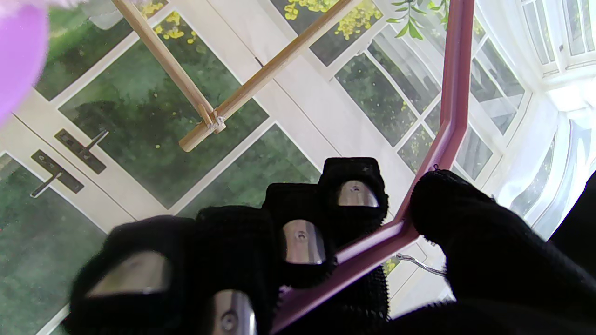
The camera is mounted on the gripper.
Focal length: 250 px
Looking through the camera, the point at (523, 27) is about 59.6 centimetres away.
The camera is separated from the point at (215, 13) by 38.0 centimetres.
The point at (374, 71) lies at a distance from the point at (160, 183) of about 40.0 centimetres.
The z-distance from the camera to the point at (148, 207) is 38.1 centimetres.
